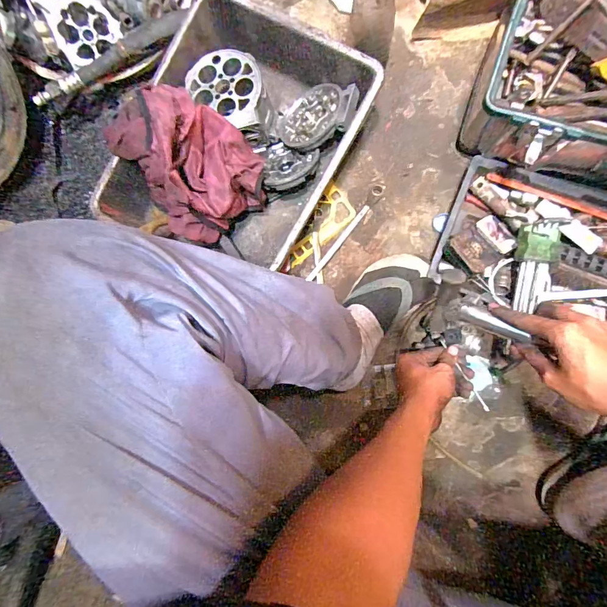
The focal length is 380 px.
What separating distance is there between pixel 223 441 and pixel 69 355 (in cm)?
11.2

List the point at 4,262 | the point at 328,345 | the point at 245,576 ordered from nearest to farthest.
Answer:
the point at 4,262, the point at 245,576, the point at 328,345

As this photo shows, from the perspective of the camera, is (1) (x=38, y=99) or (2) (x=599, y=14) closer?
(2) (x=599, y=14)

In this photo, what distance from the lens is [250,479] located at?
0.885 ft

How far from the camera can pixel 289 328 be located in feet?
1.407

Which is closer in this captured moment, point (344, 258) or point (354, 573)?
point (354, 573)

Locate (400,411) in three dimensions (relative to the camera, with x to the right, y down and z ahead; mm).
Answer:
(109, 122, 425)

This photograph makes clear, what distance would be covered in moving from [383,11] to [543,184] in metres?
0.345

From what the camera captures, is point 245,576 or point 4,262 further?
point 245,576

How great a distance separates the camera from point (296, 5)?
65.0 cm

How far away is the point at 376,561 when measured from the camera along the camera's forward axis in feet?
0.909

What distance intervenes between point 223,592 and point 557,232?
59.7cm

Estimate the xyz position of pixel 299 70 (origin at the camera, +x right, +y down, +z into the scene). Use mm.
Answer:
(-6, -370, 601)

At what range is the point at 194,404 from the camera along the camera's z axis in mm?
247

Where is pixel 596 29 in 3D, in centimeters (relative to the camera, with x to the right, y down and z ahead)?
(38.7, -36.1, 49.8)

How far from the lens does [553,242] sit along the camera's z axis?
0.541m

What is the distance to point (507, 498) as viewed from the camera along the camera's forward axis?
60.4 cm

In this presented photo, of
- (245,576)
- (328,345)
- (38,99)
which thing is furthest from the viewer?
(38,99)

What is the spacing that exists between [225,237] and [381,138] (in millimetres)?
308

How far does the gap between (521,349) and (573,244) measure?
0.253m

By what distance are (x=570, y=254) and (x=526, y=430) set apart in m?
0.284

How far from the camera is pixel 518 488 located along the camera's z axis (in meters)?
0.602

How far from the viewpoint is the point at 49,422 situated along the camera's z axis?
0.211 meters
